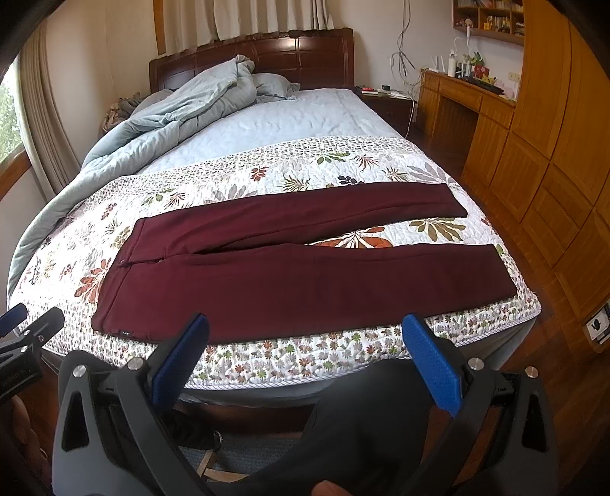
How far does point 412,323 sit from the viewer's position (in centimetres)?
10.3

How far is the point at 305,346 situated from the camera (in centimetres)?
33.0

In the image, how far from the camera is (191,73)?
1.385m

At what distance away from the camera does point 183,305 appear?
368mm

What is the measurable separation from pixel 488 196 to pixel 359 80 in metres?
1.468

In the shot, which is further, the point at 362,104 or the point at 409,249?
the point at 362,104

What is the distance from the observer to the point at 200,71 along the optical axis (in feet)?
4.567

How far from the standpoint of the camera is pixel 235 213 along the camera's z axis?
0.516 m

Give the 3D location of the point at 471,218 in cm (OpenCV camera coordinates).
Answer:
(41.1, -8.1, 47.7)

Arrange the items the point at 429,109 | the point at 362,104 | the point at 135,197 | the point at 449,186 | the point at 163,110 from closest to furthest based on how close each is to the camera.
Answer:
the point at 449,186, the point at 135,197, the point at 163,110, the point at 362,104, the point at 429,109

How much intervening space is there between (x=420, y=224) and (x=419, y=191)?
12.7 cm

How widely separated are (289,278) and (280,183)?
31.1cm

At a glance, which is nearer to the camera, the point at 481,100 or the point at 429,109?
the point at 481,100

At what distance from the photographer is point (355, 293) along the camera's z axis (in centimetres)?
37.0

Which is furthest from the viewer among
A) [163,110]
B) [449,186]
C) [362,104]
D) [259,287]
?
[362,104]

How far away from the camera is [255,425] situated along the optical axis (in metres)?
0.587

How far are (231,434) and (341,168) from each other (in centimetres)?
90.3

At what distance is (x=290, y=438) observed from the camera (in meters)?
0.562

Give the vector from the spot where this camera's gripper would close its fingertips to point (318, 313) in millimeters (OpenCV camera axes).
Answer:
(18, 61, 225)

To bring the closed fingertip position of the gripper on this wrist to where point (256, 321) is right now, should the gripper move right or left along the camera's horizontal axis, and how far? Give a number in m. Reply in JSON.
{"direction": "left", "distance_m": 0.080}

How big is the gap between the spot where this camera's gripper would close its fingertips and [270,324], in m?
0.239

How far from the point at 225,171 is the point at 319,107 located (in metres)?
0.789

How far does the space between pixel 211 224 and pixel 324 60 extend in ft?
5.961

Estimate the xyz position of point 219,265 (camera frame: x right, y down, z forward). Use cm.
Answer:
(-16.6, 2.7, 42.0)

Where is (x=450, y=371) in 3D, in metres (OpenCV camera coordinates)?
(0.052, 0.044, 0.065)

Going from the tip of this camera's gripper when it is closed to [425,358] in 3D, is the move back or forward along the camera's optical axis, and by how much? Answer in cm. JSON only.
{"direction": "back", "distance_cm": 4.3}

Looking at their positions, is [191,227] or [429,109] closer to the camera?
[191,227]
